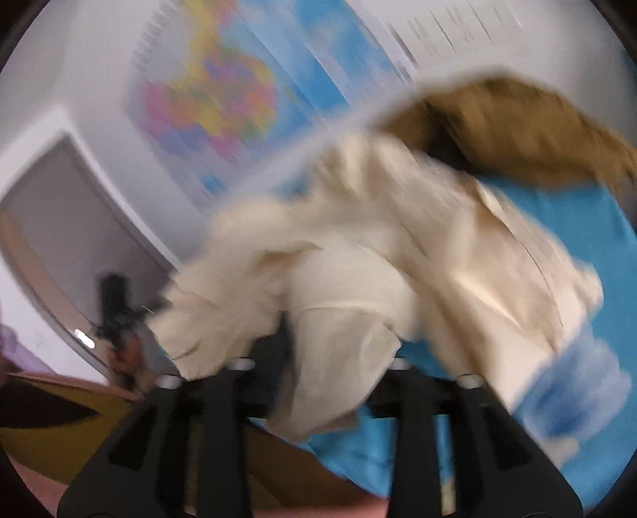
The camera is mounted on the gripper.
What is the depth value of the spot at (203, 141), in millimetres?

639 mm

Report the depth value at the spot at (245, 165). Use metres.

0.652 m

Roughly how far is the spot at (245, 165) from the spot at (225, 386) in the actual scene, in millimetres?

685 mm

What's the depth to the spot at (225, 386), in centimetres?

6.5 cm

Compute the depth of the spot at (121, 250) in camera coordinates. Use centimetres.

111.2 cm

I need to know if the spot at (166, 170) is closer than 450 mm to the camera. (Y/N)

N

